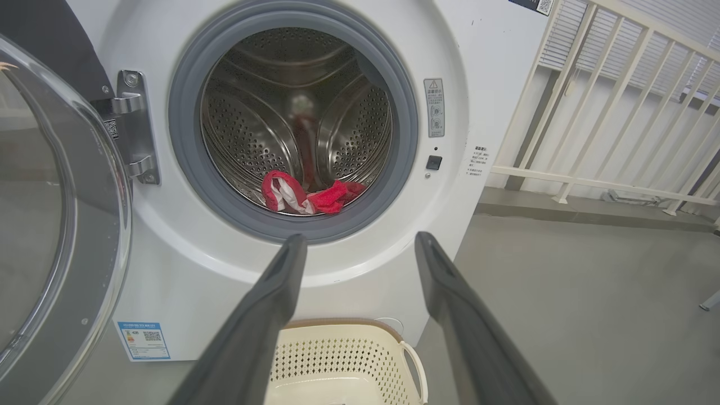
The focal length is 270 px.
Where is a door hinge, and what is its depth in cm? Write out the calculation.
Position in the image: (124, 110)
Opposite edges: (117, 80), (132, 177)
Size in the image = sqrt((132 - 117)^2 + (177 - 80)^2) = 98 px
True size ≈ 11.5 cm
Distance from the camera = focal length * true size / size in the image = 270 * 11.5 / 98 = 31.7 cm
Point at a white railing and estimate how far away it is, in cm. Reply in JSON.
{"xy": [651, 149], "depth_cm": 155.1}
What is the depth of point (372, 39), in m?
0.334
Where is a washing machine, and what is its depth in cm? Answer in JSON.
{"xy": [353, 91], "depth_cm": 67.9}
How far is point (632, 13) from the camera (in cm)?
110.4
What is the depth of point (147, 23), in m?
0.288
